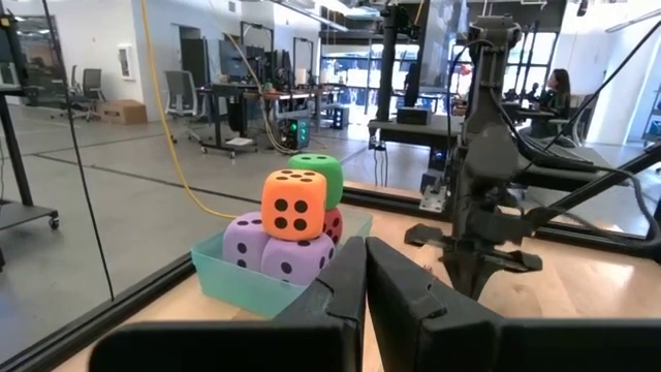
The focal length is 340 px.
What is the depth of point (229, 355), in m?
0.036
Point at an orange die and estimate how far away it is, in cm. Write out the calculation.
Location: (294, 186)
Opposite edges: (293, 169), (293, 240)
Apparent size = 240 − 169 = 71 px
Real size ≈ 9.5 cm
Depth = focal length × real size / apparent size = 340 × 9.5 / 71 = 45.5 cm
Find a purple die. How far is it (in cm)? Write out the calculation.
Location: (246, 238)
Opposite edges: (225, 231), (266, 244)
Apparent size = √((266 − 225)² + (244 − 231)²) = 43 px
Real size ≈ 5.9 cm
Depth = focal length × real size / apparent size = 340 × 5.9 / 43 = 46.7 cm
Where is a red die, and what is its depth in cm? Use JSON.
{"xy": [334, 216], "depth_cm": 49.4}
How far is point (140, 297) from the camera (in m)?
0.432
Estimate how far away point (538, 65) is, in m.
4.682
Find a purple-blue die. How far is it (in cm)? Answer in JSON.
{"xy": [294, 259], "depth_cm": 42.9}
